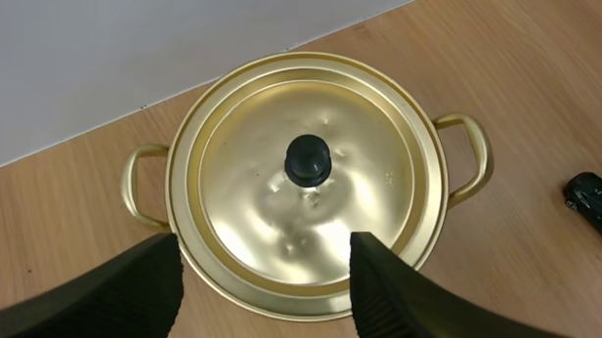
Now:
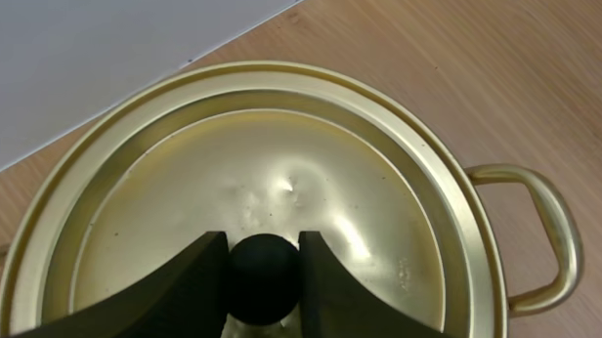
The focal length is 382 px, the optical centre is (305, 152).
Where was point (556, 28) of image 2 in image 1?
[560, 58]
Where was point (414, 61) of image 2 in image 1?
[442, 67]
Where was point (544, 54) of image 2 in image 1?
[546, 75]
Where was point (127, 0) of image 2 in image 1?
[254, 6]
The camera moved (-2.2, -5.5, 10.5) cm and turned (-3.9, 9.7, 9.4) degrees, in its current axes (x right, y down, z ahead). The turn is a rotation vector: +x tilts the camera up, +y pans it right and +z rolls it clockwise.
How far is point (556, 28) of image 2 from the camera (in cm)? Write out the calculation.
Same point in image 1: (560, 58)
Lens distortion: small
With the camera's turn undone = (560, 58) rotated by (3.9, -9.7, -9.4) degrees = (461, 7)
Parallax in x = 461 - 556 = -95 px
Pixels from centre = 461 - 305 = 156 px
Depth = (focal length · move right - pixels from centre · move ahead) / parallax = (382 · (-2.2) - 156 · 10.5) / (-95) = (-840.4 - 1638) / (-95) = -2478.4 / (-95) = 26.1 cm
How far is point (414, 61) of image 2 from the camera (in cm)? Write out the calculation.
Same point in image 1: (442, 67)
Lens distortion: small
With the camera's turn undone = (442, 67) rotated by (3.9, -9.7, -9.4) degrees = (358, 28)
Parallax in x = 358 - 414 = -56 px
Pixels from centre = 358 - 305 = 53 px
Depth = (focal length · move right - pixels from centre · move ahead) / parallax = (382 · (-2.2) - 53 · 10.5) / (-56) = (-840.4 - 556.5) / (-56) = -1396.9 / (-56) = 24.9 cm
